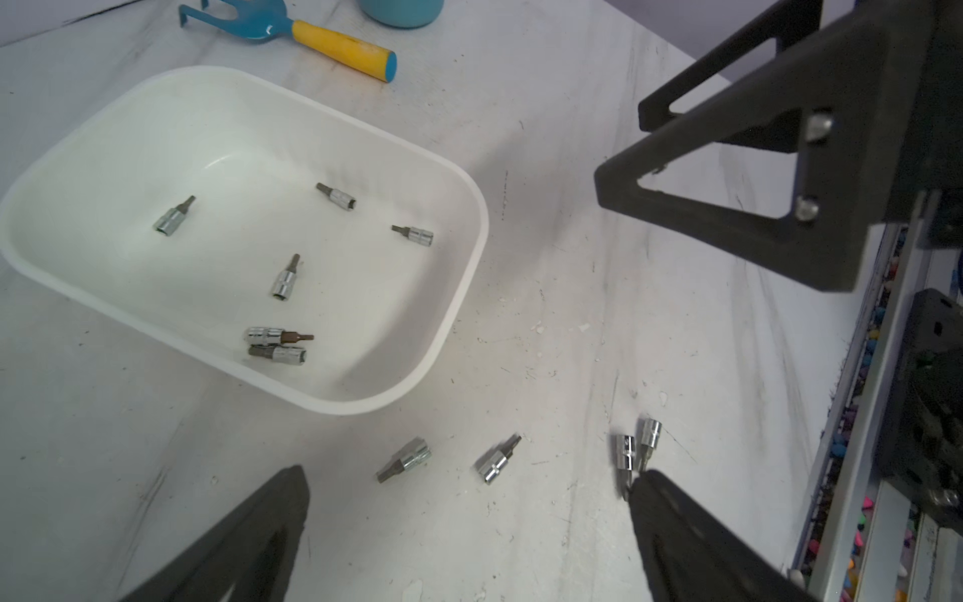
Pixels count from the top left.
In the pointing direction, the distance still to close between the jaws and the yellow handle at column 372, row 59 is 324 millimetres.
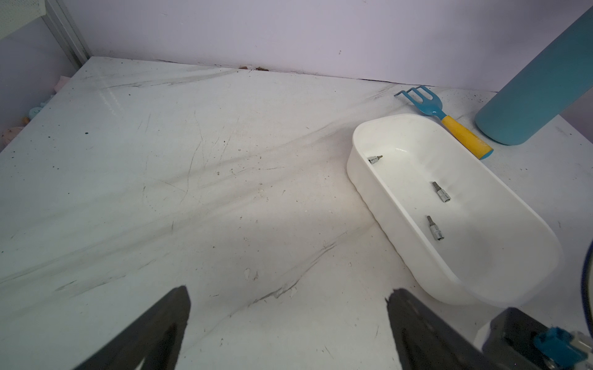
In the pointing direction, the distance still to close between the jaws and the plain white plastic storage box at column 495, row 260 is 139 millimetres.
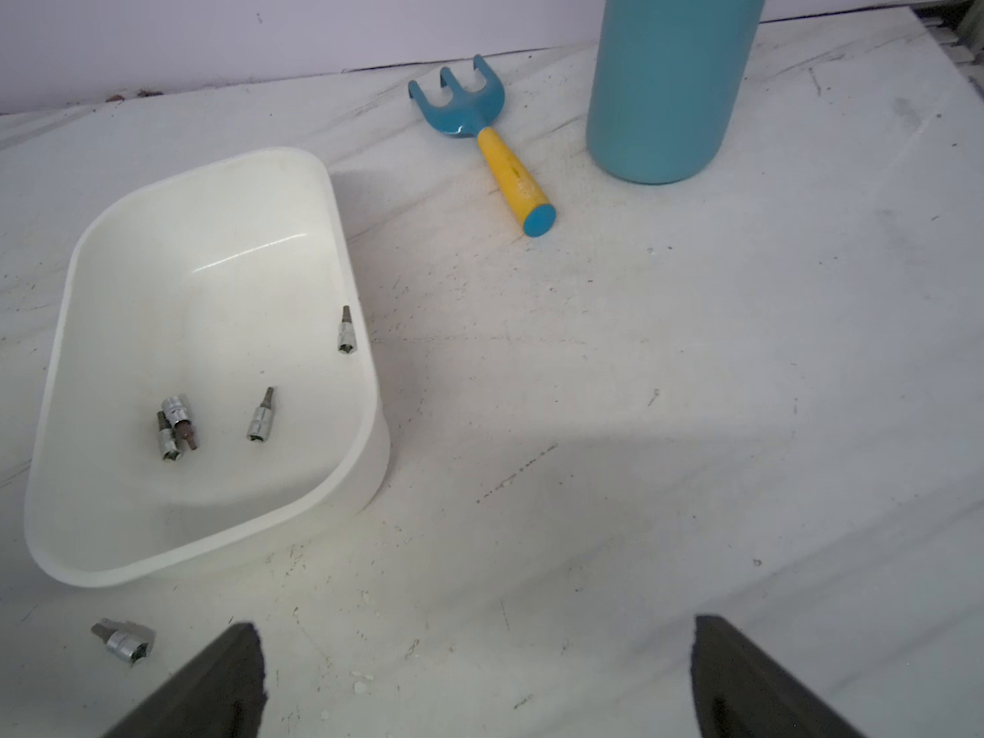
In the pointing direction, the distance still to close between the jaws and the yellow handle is 271 millimetres.
